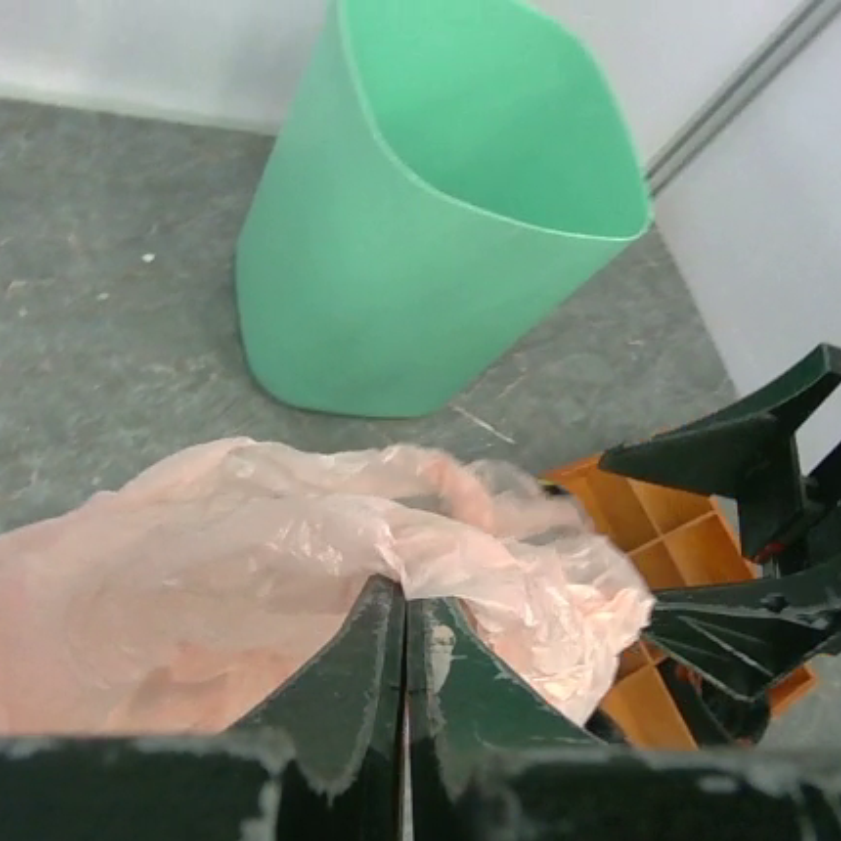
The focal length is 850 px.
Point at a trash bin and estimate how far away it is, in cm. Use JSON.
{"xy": [487, 220], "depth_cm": 45.4}
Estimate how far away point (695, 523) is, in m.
0.736
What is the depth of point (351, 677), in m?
0.092
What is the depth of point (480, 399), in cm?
76.0
